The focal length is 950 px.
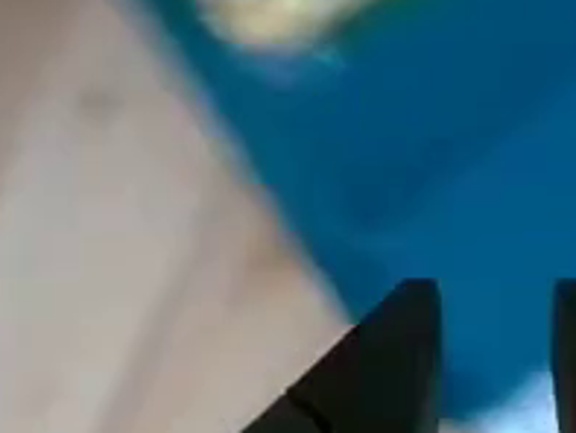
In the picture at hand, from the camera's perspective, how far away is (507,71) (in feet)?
0.769

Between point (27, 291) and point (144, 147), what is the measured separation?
67mm

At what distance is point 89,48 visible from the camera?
0.339 m

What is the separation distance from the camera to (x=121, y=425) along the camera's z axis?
1.287 feet

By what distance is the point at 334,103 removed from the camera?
224 millimetres

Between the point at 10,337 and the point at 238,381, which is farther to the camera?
the point at 238,381

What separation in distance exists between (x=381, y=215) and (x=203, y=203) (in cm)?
14.5

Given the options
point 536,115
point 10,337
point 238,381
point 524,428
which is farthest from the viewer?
point 238,381

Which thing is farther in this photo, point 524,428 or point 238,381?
point 238,381

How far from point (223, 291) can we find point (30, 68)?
4.50 inches

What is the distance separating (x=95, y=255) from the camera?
1.197 ft

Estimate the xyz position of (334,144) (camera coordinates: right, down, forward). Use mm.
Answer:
(12, -17, 227)

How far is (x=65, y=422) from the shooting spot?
38.5cm

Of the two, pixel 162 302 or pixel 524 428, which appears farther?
pixel 162 302

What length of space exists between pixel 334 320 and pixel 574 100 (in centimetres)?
19.3

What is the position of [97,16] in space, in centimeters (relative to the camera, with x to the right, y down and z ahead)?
(-6.5, -7.0, 33.6)

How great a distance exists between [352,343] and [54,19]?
27.1cm

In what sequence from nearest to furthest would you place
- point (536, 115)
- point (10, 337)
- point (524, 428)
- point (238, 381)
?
1. point (536, 115)
2. point (524, 428)
3. point (10, 337)
4. point (238, 381)

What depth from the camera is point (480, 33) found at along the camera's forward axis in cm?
22.9

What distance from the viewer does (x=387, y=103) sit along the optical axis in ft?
0.748

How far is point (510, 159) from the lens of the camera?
0.238 metres

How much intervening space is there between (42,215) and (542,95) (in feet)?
0.636

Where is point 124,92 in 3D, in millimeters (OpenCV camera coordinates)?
(-58, -45, 347)
